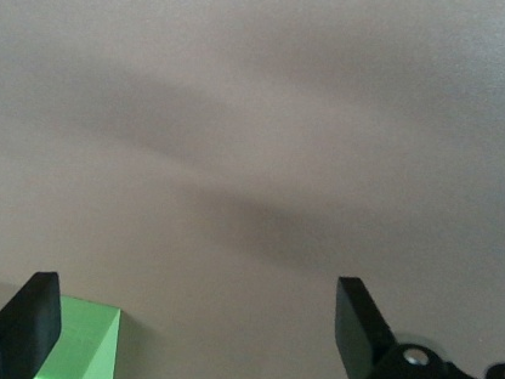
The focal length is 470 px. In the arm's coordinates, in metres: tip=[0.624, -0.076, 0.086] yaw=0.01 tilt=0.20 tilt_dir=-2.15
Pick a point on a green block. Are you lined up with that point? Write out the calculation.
Green block: at (74, 378)
Where the gripper would land: (227, 195)
Gap right in the picture ≈ -0.073 m
Gap up in the picture ≈ -0.078 m
Picture right, in the arm's axes = (cos(yaw), sin(yaw)) = (cos(0.01), sin(0.01)) = (1.000, 0.010)
Picture up, in the arm's axes = (-sin(yaw), cos(yaw)) = (-0.010, 1.000)
Move = gap right · picture right + gap up · picture up = -0.073 · (1.000, 0.010) + (-0.078) · (-0.010, 1.000) = (-0.072, -0.079) m
Goal = tip + move = (0.624, -0.076) + (-0.072, -0.079) = (0.552, -0.155) m
Distance to move = √((-0.072)² + (-0.079)²) = 0.107 m
Lined up (within 0.02 m)? 0.107 ≥ 0.02, so no
